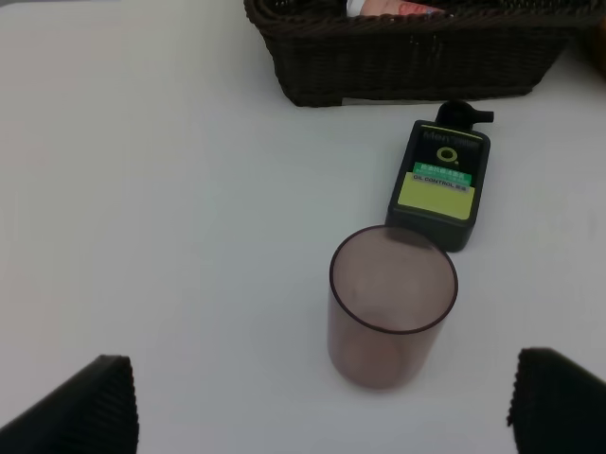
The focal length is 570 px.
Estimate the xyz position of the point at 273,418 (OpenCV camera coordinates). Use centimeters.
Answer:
(-2.2, 11.9, 36.7)

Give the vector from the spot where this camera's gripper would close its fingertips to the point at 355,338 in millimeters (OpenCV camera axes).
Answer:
(23, 28, 190)

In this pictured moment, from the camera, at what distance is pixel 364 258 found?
13.46 inches

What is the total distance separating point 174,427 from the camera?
1.190 feet

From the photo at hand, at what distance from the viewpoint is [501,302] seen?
1.376 ft

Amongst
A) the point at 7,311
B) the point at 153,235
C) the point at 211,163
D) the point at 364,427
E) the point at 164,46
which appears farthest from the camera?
the point at 164,46

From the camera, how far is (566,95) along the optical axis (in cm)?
55.4

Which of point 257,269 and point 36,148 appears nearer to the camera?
point 257,269

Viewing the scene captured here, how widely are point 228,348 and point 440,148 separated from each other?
225 mm

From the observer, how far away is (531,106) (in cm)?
54.3

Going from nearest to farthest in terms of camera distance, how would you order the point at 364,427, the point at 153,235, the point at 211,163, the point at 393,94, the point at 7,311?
the point at 364,427
the point at 7,311
the point at 153,235
the point at 211,163
the point at 393,94

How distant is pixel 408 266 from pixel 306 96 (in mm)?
238

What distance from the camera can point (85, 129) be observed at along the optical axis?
1.685 ft

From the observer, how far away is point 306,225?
0.457 meters

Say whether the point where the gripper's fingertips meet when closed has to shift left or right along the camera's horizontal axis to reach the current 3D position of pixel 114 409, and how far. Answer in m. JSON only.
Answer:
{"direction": "left", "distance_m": 0.040}

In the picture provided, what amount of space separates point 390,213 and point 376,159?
92 millimetres

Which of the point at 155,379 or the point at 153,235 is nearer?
the point at 155,379

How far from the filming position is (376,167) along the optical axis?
0.495 meters

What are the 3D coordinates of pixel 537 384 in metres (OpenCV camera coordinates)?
(0.044, 0.029, 0.111)

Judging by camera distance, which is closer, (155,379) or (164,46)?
(155,379)

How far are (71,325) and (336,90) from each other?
0.971ft

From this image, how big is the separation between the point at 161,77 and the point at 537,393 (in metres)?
0.516

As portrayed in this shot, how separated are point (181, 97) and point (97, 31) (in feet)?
0.449

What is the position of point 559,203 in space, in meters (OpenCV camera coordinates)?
(0.206, -0.023, 0.475)

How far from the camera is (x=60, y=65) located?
56.2 centimetres

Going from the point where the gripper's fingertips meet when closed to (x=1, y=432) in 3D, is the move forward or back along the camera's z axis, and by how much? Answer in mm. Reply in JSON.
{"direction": "back", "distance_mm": 34}

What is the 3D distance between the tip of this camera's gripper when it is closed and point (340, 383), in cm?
26.8
